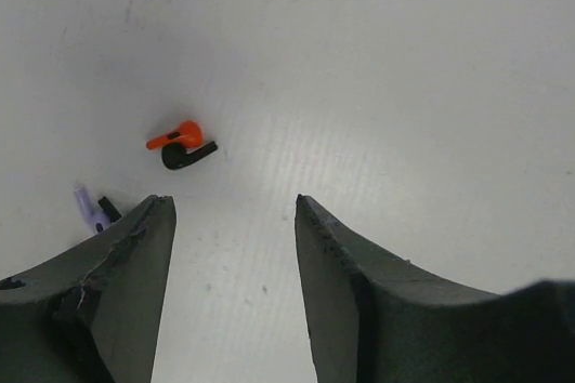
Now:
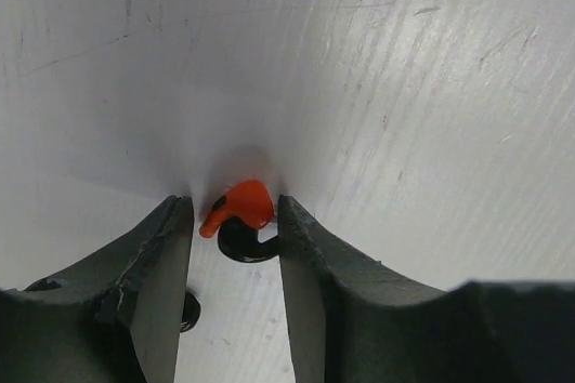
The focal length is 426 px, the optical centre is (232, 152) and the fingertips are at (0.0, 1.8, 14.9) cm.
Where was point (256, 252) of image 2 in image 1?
[186, 158]
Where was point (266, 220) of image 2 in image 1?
[198, 144]
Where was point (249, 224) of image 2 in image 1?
[184, 142]
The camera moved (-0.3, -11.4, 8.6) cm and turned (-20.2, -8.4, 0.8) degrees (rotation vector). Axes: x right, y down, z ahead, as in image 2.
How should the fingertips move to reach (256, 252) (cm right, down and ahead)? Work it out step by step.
Match in image 1: (186, 158)
Lens distortion: small
Corrected for the turn = (186, 158) rotated by (20.2, 8.4, -0.8) degrees = (247, 2)
Disparity in y = 2 - 252 = -250 px
Pixels from centre = 2 - 152 = -150 px
Depth = (focal length × move down - pixels from centre × move ahead) / disparity = (426 × (-11.4) - (-150) × 8.6) / (-250) = (-4856.4 - (-1290)) / (-250) = -3566.4 / (-250) = 14.3 cm
Right of the camera = (x - centre x) × depth / focal length = (256 - 232) × 14.3 / 426 = 0.8 cm
Down from the camera = (y - centre y) × depth / focal length = (252 - 152) × 14.3 / 426 = 3.4 cm
Offset = (right, down, depth) - fingertips = (0.8, 3.4, 14.3) - (0.0, 1.8, 14.9) = (0.8, 1.6, -0.6) cm
Between the fingers? yes
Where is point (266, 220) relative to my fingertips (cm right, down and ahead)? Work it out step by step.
Match in image 1: (198, 144)
Lens distortion: small
Corrected for the turn = (198, 144) rotated by (20.2, 8.4, -0.8) degrees = (260, -14)
Disparity in y = -14 - 220 = -234 px
Pixels from centre = -14 - 152 = -166 px
Depth = (focal length × move down - pixels from centre × move ahead) / disparity = (426 × (-11.4) - (-166) × 8.6) / (-234) = (-4856.4 - (-1427.6)) / (-234) = -3428.8 / (-234) = 14.7 cm
Right of the camera = (x - centre x) × depth / focal length = (266 - 232) × 14.7 / 426 = 1.2 cm
Down from the camera = (y - centre y) × depth / focal length = (220 - 152) × 14.7 / 426 = 2.3 cm
Offset = (right, down, depth) - fingertips = (1.2, 2.3, 14.7) - (0.0, 1.8, 14.9) = (1.2, 0.5, -0.2) cm
Between the fingers? yes
